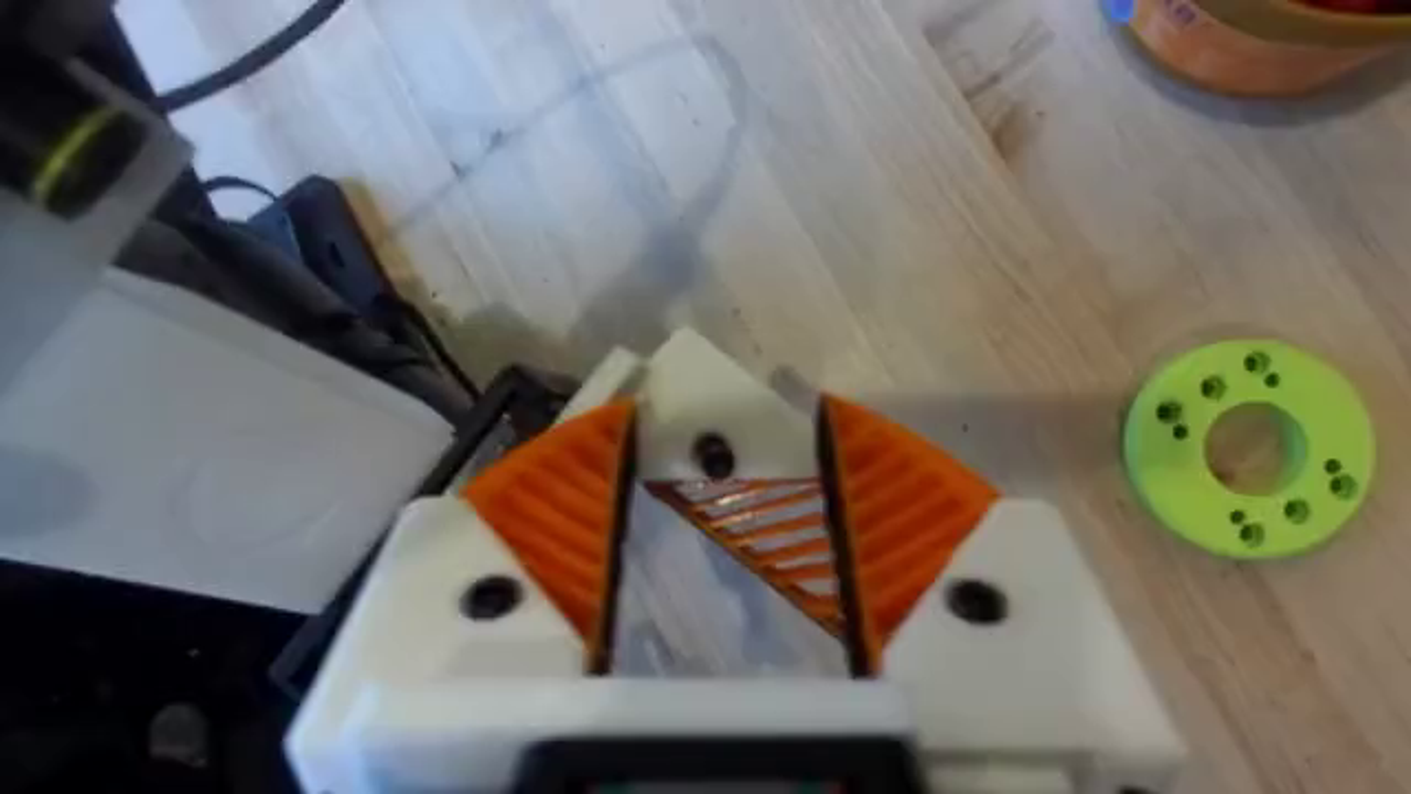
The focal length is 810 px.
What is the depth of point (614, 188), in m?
0.394
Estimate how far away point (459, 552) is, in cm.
15.1
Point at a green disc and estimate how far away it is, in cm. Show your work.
Location: (1237, 373)
Edge pixels: (1248, 340), (1248, 556)
Span in pixels = 556 - 340 = 216 px
Physical span ≈ 8.7 cm
Distance from the camera = focal length · physical span / span in pixels = 810 · 8.7 / 216 = 32.6 cm
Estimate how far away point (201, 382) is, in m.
0.160
